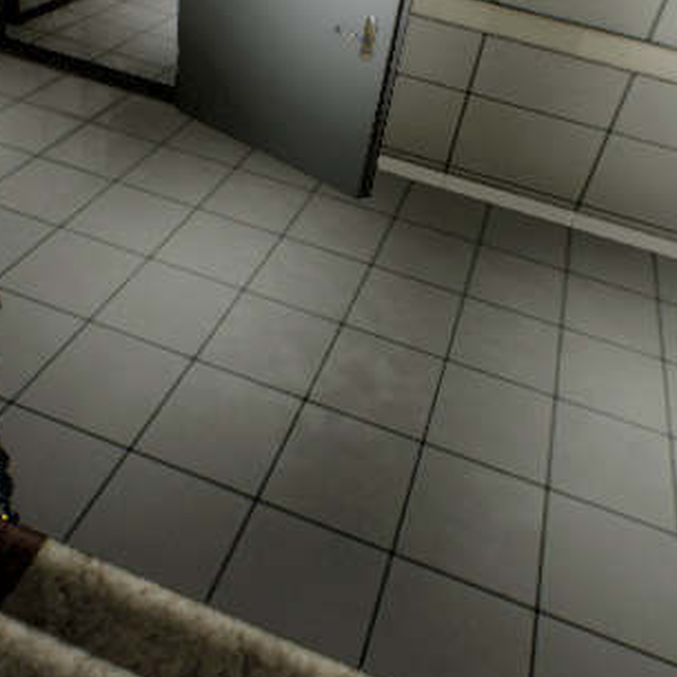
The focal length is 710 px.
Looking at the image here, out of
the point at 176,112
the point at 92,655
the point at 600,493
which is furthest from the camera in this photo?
the point at 176,112

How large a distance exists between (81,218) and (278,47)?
4.67 feet

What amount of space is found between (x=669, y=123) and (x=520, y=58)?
87 centimetres

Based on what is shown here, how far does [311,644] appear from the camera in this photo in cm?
231

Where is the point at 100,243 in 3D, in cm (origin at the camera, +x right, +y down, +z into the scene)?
(-117, -50, 347)

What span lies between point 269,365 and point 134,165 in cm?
170

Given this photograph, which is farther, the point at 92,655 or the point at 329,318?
the point at 329,318

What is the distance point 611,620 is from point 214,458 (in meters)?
1.46

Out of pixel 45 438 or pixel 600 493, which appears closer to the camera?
pixel 45 438

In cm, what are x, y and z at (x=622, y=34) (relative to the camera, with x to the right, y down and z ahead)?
(147, -158, 346)

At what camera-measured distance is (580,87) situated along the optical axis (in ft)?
12.2

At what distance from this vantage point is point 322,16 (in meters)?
3.52

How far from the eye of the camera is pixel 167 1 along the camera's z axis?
598 cm

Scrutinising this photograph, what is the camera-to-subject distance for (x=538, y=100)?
385 centimetres

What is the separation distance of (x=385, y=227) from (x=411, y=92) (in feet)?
2.79

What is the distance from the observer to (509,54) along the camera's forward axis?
3729mm

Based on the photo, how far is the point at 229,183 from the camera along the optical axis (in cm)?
403

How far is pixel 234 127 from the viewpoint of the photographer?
4293 millimetres

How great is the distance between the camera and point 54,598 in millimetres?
2102

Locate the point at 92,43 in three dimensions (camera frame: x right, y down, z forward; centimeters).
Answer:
(-188, -226, 511)

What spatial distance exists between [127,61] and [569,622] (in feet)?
14.8

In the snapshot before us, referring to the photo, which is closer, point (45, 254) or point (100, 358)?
point (100, 358)

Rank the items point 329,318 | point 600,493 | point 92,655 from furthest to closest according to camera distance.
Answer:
1. point 329,318
2. point 600,493
3. point 92,655
